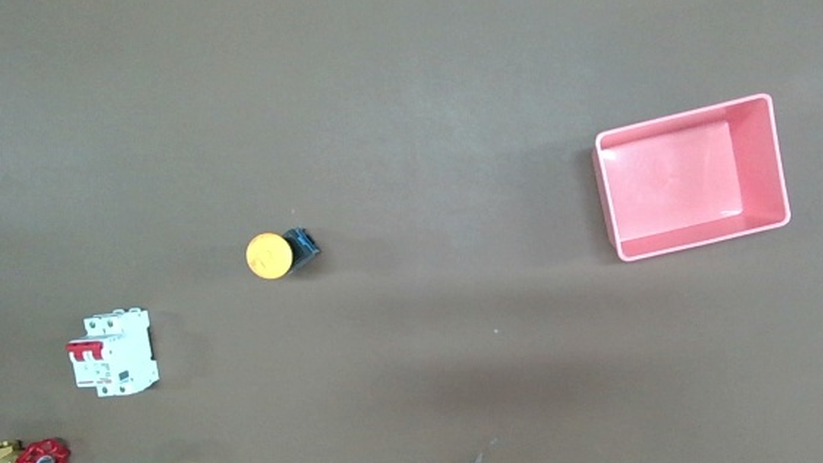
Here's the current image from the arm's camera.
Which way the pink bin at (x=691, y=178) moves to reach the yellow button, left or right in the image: left.
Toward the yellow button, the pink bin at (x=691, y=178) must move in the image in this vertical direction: down.
